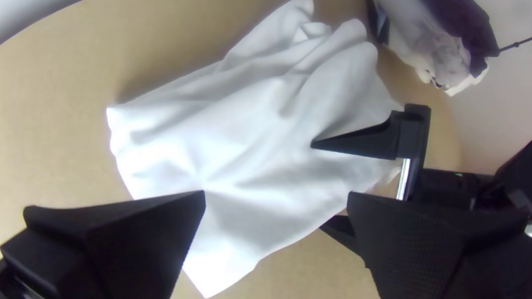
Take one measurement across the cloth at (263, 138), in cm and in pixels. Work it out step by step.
True span ≈ 17.9 cm
Edges: (218, 61), (316, 228)
Apparent span = √((316 - 218)² + (228 - 61)²) = 194 px
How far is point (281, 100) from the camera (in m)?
0.197
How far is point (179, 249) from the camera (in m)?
0.083
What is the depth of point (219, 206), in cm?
18.2
